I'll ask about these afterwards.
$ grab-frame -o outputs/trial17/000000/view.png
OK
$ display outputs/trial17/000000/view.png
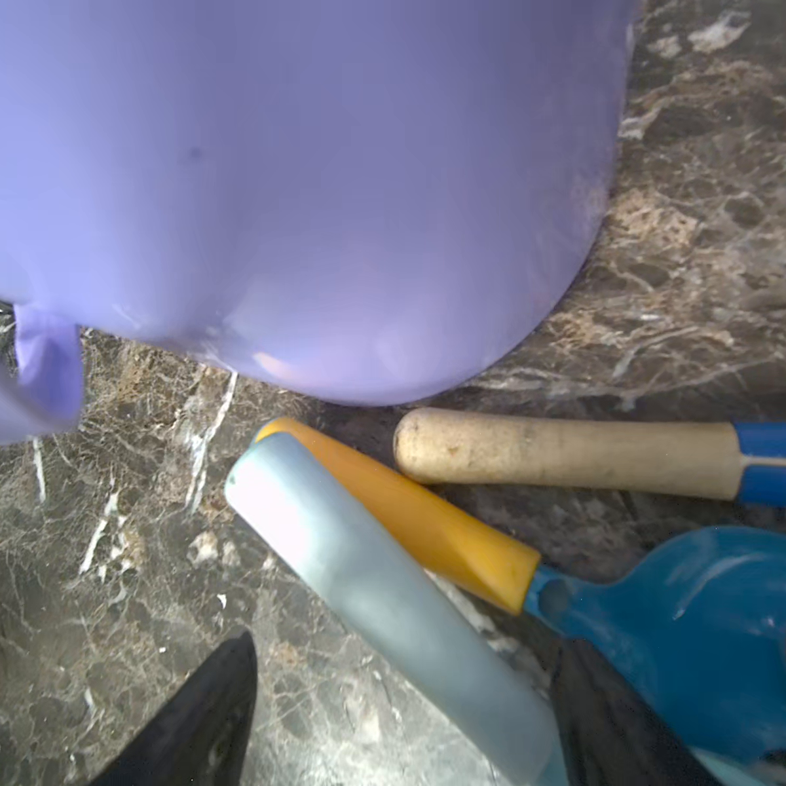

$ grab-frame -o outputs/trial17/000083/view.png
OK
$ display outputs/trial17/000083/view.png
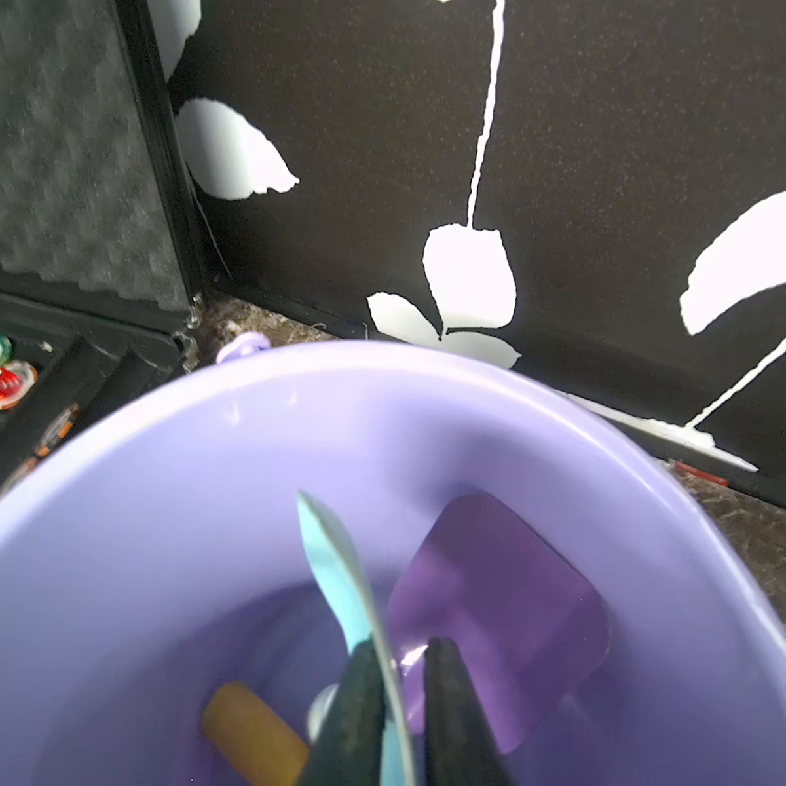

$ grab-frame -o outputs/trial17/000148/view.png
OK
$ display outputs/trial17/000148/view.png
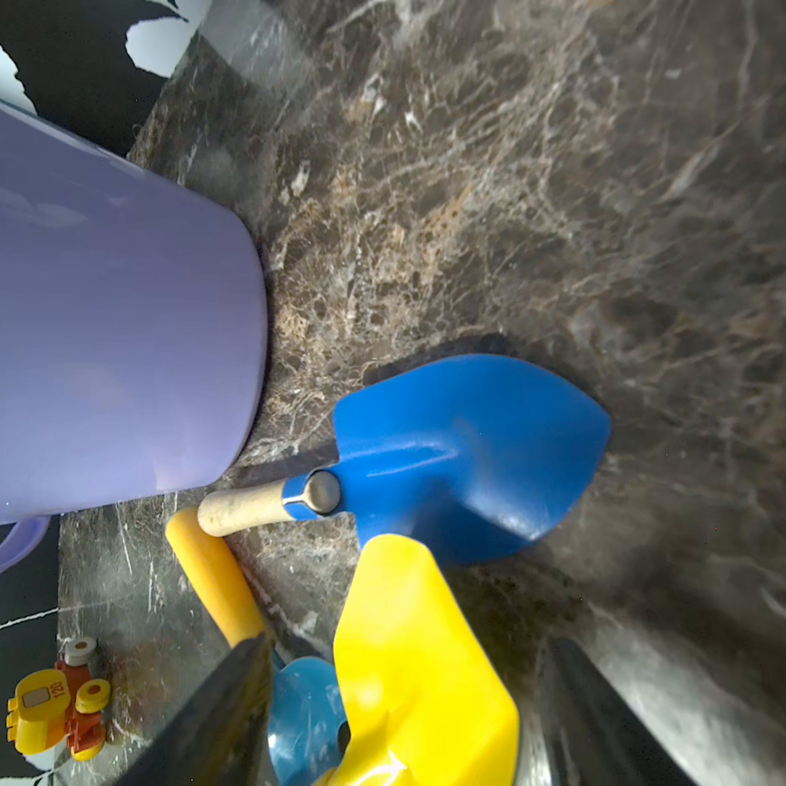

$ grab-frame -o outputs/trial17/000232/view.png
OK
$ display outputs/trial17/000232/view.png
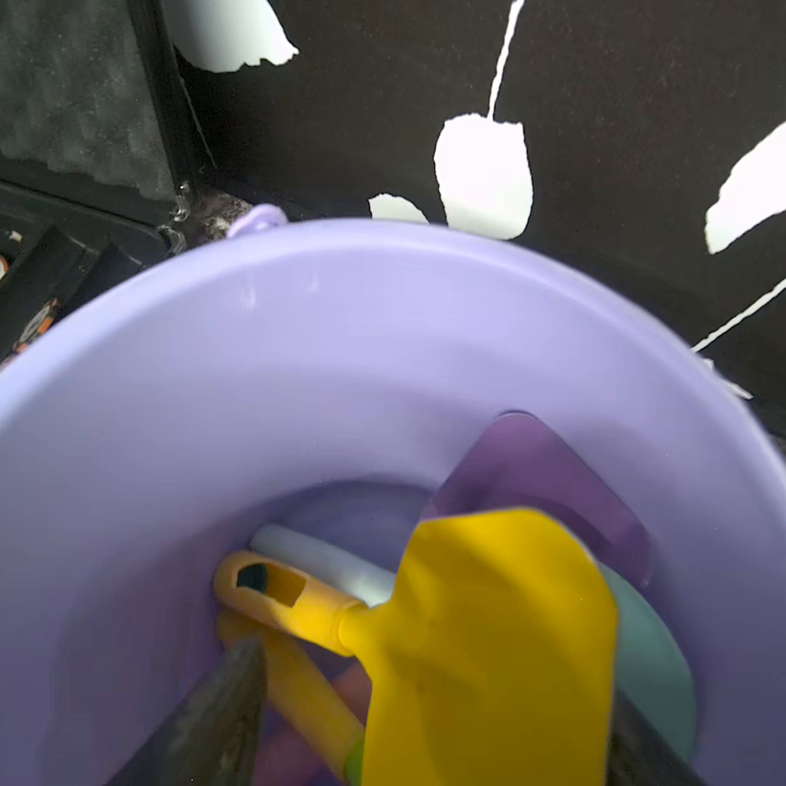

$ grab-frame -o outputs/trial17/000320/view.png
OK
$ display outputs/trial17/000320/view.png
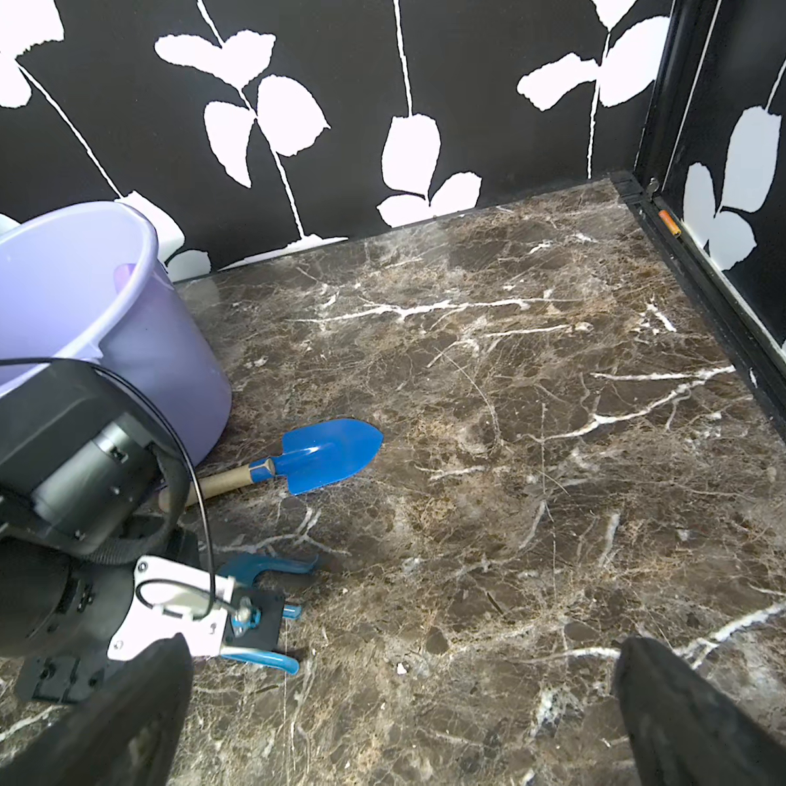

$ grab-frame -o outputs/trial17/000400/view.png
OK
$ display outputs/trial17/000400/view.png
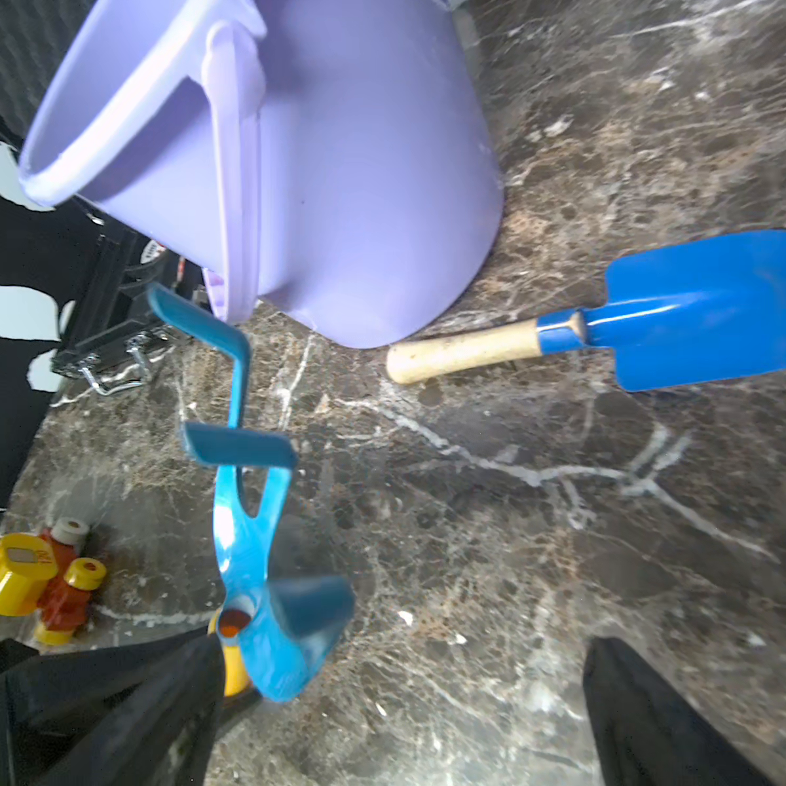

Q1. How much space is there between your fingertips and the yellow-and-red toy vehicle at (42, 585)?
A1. 39.9 centimeters.

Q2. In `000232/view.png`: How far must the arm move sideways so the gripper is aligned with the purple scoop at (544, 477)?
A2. 5.2 centimeters to the right.

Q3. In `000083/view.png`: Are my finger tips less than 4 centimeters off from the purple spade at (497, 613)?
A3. No.

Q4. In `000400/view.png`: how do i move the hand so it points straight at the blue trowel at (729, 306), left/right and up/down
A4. 13.3 centimeters to the right, then 4.1 centimeters up.

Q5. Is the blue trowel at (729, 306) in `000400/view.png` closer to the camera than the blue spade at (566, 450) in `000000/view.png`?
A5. No.

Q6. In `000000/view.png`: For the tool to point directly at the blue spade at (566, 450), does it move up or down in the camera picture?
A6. Up.

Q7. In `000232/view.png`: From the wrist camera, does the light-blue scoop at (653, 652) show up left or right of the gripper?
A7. Right.

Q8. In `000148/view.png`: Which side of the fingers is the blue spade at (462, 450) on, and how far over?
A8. 1.8 centimeters to the right.

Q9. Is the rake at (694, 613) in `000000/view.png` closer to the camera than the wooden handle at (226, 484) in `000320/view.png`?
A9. Yes.

